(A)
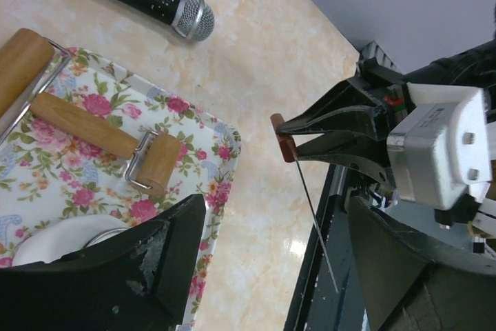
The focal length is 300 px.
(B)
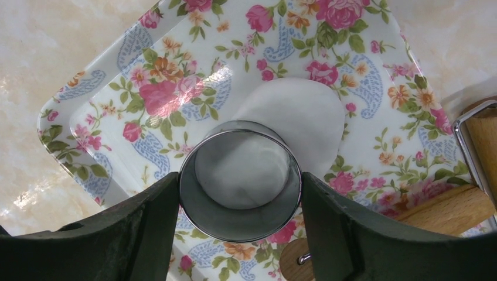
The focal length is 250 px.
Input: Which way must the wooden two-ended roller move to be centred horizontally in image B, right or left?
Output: Left.
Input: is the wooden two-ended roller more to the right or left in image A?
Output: Left.
